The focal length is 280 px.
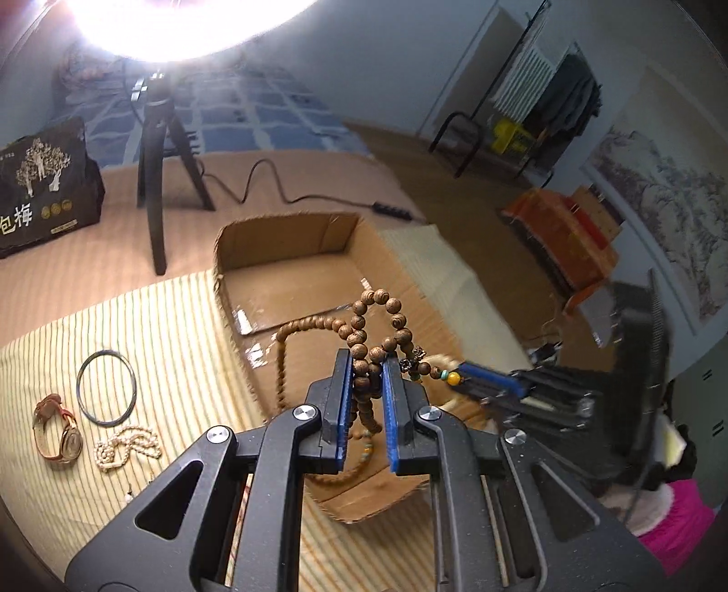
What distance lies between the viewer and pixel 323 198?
0.413 m

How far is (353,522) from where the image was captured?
122 millimetres

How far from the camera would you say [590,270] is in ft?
3.602

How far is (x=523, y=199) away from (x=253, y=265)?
5.117ft

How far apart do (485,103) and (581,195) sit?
0.954m

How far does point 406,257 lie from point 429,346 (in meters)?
0.156

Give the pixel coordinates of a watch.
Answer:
(59,433)

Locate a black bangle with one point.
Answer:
(107, 387)

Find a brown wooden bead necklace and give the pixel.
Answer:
(364, 318)

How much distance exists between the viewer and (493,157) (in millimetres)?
2249

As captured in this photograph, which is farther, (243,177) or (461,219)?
(461,219)

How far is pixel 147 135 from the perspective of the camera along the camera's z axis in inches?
6.68

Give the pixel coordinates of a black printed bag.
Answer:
(40,186)

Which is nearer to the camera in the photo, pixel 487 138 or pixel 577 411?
pixel 577 411

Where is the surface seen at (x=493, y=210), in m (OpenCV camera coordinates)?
(0.792, -0.476, 1.557)

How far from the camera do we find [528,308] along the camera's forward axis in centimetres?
107.3

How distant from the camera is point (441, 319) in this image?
256mm

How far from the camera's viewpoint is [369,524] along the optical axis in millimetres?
173

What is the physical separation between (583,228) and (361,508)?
1.851 m

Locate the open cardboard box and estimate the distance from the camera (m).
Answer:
(327, 237), 0.314 m

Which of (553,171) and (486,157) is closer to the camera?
(486,157)

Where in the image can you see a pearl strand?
(128, 449)

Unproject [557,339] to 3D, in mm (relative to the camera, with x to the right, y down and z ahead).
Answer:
(863, 235, 1029)
